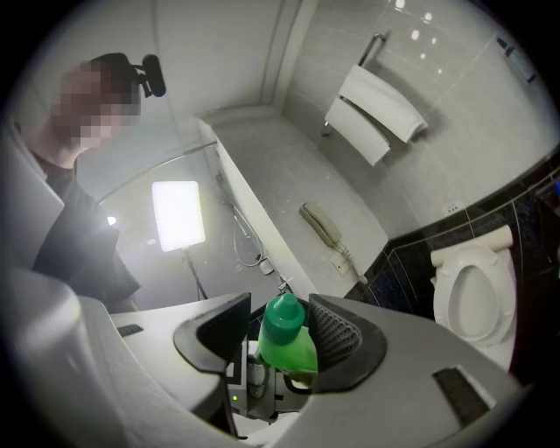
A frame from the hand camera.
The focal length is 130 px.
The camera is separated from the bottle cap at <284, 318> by 8.1 centimetres.
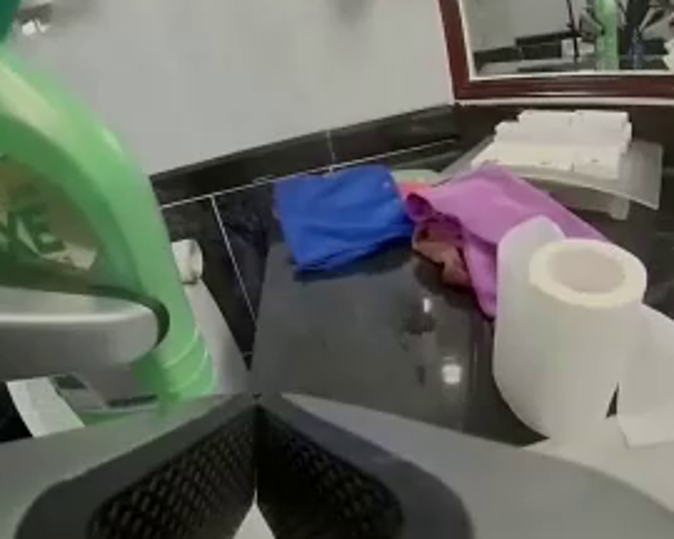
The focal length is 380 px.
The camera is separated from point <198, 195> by 66.8 centimetres.
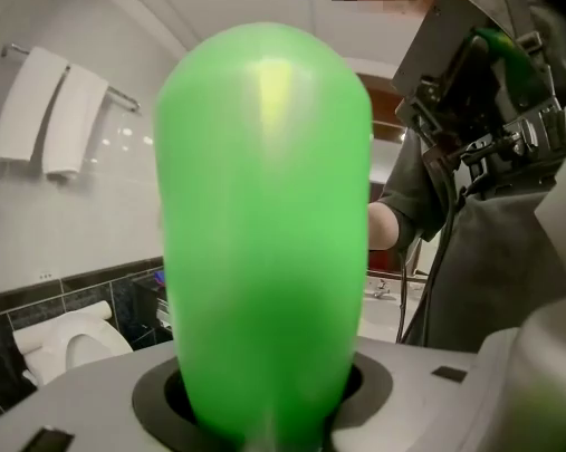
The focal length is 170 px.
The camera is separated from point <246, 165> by 4.2 centimetres.
